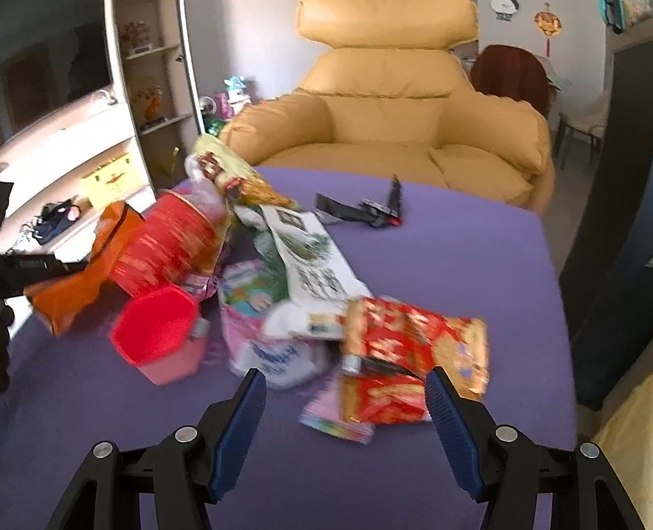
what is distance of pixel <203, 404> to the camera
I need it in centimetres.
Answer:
16.6 centimetres
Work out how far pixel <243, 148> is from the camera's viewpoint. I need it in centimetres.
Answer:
58.9 centimetres
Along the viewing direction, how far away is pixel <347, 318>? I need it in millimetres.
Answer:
169 millimetres
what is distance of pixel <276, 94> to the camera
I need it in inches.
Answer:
92.8 inches
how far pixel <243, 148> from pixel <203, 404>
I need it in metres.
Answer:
0.544 metres
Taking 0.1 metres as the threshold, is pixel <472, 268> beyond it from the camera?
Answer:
Yes
